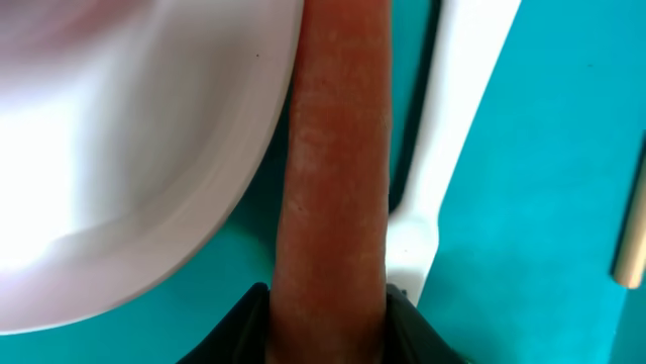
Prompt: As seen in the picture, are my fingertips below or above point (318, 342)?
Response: Above

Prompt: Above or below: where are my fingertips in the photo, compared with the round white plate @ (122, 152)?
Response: Below

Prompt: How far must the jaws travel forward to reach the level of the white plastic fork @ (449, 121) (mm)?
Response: 18 millimeters

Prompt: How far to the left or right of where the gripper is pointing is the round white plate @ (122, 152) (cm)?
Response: Left by 5.7 centimeters

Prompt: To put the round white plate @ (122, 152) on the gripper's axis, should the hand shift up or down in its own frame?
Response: Up

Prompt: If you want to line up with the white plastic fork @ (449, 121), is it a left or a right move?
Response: Right

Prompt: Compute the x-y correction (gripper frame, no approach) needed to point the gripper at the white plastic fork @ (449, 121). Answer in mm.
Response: Right by 36 millimeters, up by 48 millimeters

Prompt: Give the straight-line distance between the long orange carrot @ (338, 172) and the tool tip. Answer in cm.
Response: 4.3 centimeters

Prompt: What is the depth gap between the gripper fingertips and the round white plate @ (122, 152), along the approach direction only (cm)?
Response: 1.7 centimeters

